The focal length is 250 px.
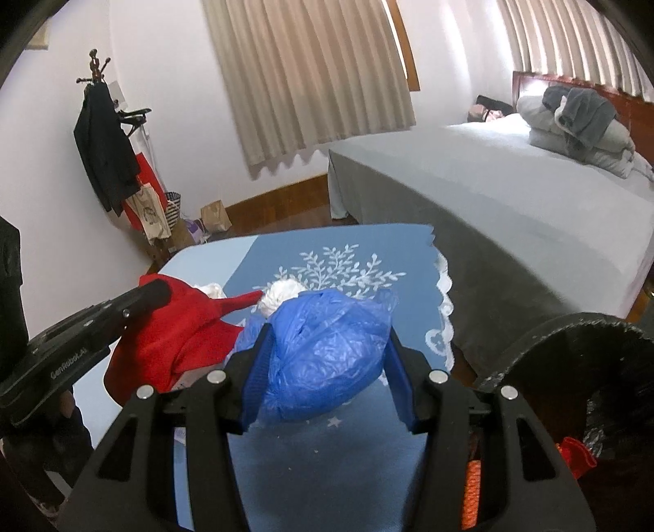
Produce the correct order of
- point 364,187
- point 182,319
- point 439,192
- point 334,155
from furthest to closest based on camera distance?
point 334,155 > point 364,187 > point 439,192 > point 182,319

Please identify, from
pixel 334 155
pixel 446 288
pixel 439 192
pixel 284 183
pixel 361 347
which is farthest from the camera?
pixel 284 183

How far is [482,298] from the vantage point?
19.60 inches

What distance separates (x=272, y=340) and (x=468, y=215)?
55.4 cm

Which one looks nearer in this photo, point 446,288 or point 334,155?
point 446,288

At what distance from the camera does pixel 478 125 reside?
1426 millimetres

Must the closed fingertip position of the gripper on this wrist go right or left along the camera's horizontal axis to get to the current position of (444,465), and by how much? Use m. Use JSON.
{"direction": "right", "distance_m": 0.025}

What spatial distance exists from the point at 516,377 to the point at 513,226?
0.386 meters

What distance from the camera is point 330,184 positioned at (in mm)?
1624

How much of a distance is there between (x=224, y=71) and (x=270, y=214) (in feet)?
4.387

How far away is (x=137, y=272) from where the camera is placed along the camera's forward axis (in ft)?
4.297

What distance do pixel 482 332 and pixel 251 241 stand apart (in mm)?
579

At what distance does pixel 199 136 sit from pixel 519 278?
2.184 metres

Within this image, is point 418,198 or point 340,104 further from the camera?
point 340,104

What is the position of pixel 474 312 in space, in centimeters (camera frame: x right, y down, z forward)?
(36.4, 10.8, 54.0)

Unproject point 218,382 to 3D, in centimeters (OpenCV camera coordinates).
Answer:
(-3.5, 3.6, 6.8)

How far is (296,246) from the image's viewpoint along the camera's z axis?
1.398ft

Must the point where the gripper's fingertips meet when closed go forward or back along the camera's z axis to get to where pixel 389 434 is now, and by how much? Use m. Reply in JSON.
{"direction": "forward", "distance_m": 0.032}

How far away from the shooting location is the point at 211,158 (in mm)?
1767

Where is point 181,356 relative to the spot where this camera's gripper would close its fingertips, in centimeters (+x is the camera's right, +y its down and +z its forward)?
(-10.0, 2.3, 1.2)

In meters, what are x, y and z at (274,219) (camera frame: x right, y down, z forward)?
(-0.443, -0.402, 2.020)

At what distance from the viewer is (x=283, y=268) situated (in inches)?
15.10

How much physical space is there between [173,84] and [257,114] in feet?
2.701

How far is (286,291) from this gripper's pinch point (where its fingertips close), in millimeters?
154

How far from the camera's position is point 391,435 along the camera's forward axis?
16.0cm

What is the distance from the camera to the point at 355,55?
1475 millimetres

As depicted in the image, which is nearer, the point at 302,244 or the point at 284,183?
the point at 302,244
